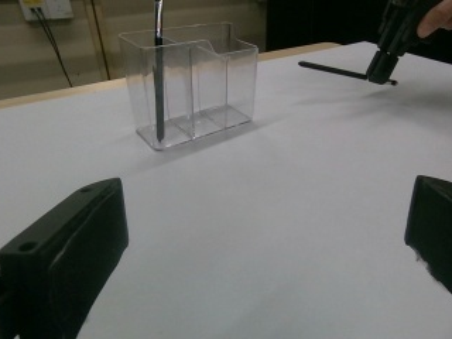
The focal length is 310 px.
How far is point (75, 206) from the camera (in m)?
0.07
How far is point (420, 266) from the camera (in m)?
0.20
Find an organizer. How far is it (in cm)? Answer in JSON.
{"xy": [192, 74], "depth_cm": 28.5}
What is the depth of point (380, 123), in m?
0.37
